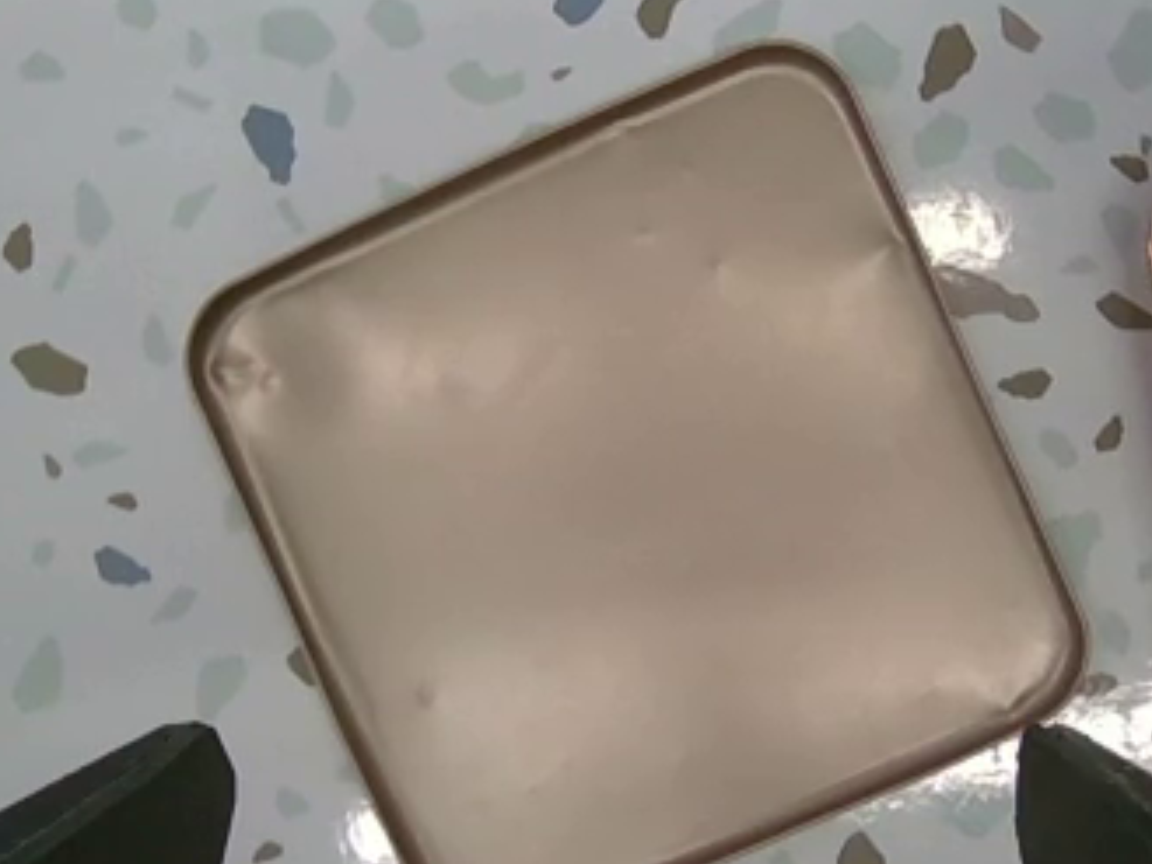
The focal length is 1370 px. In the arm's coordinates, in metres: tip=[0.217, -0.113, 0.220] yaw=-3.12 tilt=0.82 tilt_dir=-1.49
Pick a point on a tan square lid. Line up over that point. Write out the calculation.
Tan square lid: pixel (639, 484)
Where the gripper would land: (701, 609)
Offset right in the picture ≈ -0.016 m
Offset up in the picture ≈ 0.032 m
Picture right, in the arm's axes = (cos(yaw), sin(yaw)) = (cos(-3.12), sin(-3.12)) = (-1.000, -0.022)
Picture up, in the arm's axes = (-sin(yaw), cos(yaw)) = (0.022, -1.000)
Move = offset right · picture right + offset up · picture up = -0.016 · (-1.000, -0.022) + 0.032 · (0.022, -1.000) = (0.017, -0.032) m
New position = tip + move = (0.217, -0.113) + (0.017, -0.032) = (0.234, -0.145) m
Distance to move = √(0.017² + (-0.032)²) = 0.036 m
Already lined up (within 0.02 m)? 0.036 ≥ 0.02, so no
